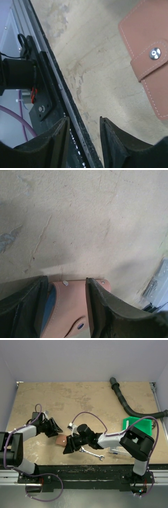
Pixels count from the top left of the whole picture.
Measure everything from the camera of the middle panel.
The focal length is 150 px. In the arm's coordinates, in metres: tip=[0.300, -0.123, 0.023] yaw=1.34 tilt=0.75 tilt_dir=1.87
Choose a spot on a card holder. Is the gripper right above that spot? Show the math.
Card holder: at (70, 307)
Where the gripper would land: (56, 271)
Error right in the picture ≈ 0.002 m
Error up in the picture ≈ -0.035 m
Picture right, in the arm's axes = (cos(yaw), sin(yaw)) = (cos(1.34), sin(1.34)) = (0.229, 0.973)
Picture up, in the arm's axes = (-sin(yaw), cos(yaw)) = (-0.973, 0.229)
Move = error right × picture right + error up × picture up = 0.002 × (0.229, 0.973) + (-0.035) × (-0.973, 0.229) = (0.035, -0.006) m
Goal = tip + move = (0.300, -0.123) + (0.035, -0.006) = (0.335, -0.129) m
Length of the move = √(0.035² + (-0.006)²) = 0.036 m
Lined up (within 0.02 m)? 0.036 ≥ 0.02, so no
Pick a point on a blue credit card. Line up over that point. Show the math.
Blue credit card: at (48, 308)
Where the gripper would land: (56, 271)
Error right in the picture ≈ -0.021 m
Error up in the picture ≈ -0.026 m
Picture right, in the arm's axes = (cos(yaw), sin(yaw)) = (cos(1.34), sin(1.34)) = (0.229, 0.973)
Picture up, in the arm's axes = (-sin(yaw), cos(yaw)) = (-0.973, 0.229)
Move = error right × picture right + error up × picture up = -0.021 × (0.229, 0.973) + (-0.026) × (-0.973, 0.229) = (0.020, -0.026) m
Goal = tip + move = (0.300, -0.123) + (0.020, -0.026) = (0.320, -0.149) m
Length of the move = √(0.020² + (-0.026)²) = 0.033 m
Lined up before the move (within 0.02 m)? 0.033 ≥ 0.02, so no
